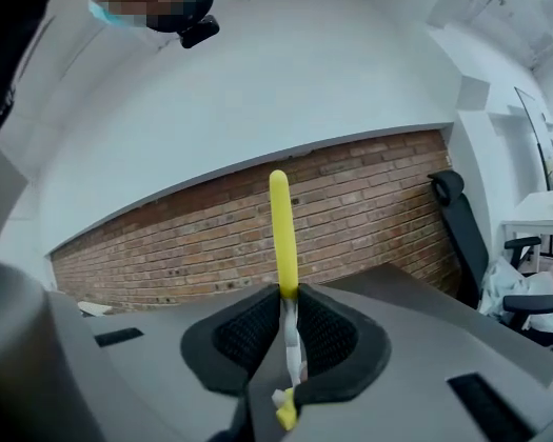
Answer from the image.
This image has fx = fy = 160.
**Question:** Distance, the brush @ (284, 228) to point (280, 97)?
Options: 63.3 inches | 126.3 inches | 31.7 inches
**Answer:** 31.7 inches

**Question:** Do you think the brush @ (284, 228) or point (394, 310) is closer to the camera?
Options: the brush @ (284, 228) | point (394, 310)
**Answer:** the brush @ (284, 228)

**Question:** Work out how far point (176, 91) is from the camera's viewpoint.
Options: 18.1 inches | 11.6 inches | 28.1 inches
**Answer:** 28.1 inches

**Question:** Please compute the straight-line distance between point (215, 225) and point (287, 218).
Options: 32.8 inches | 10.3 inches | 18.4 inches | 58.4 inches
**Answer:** 32.8 inches

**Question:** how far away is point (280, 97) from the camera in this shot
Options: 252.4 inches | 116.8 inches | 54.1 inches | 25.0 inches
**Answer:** 25.0 inches

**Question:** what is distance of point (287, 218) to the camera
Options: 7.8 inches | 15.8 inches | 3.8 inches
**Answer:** 3.8 inches

